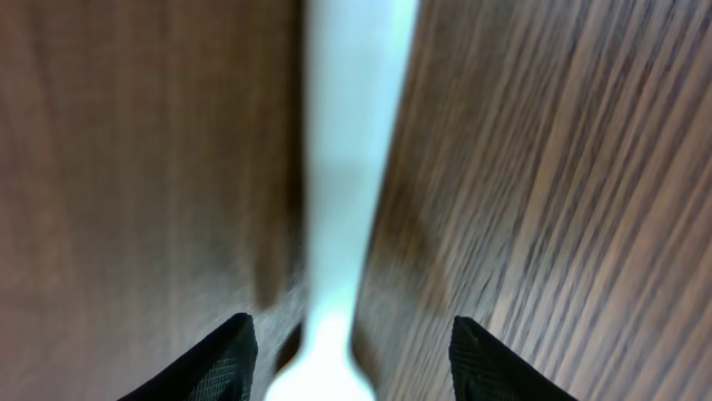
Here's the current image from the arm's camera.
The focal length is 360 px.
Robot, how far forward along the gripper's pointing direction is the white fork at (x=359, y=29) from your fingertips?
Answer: It's 1.5 cm.
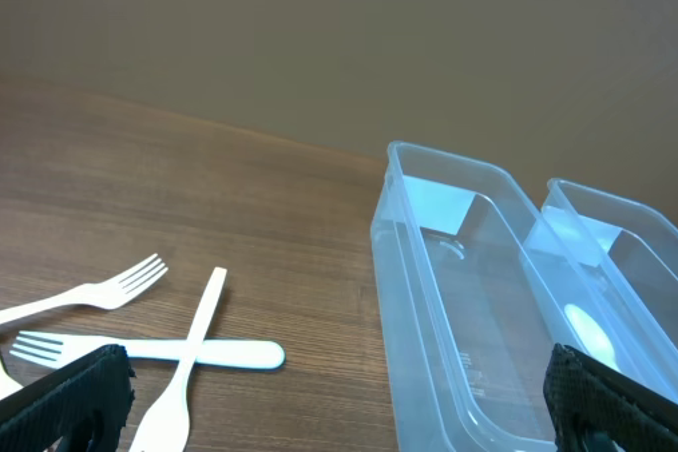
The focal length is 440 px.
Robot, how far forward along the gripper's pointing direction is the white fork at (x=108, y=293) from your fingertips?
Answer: It's 17.5 cm.
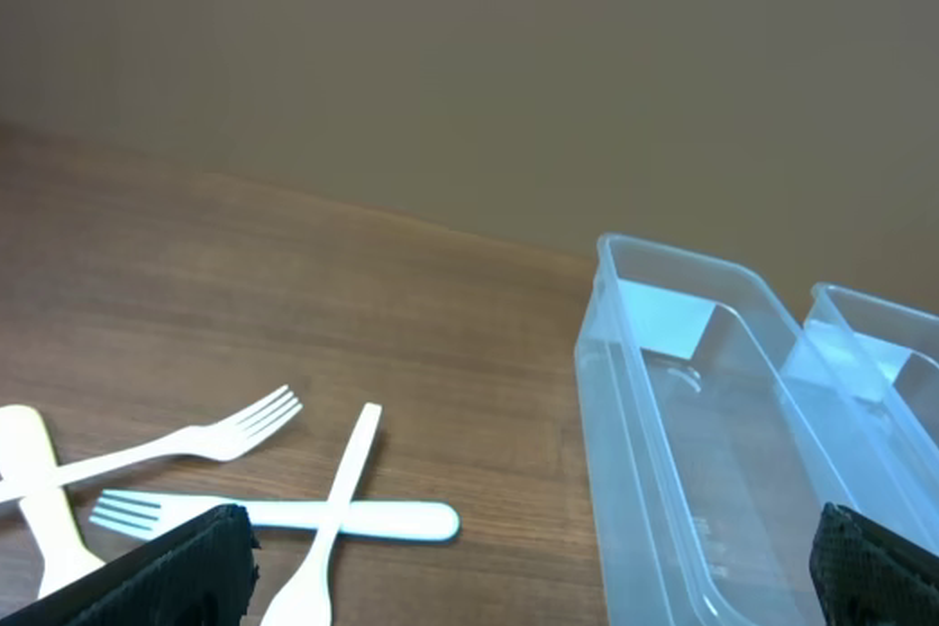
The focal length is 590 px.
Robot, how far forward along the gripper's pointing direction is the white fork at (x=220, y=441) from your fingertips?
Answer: It's 17.3 cm.
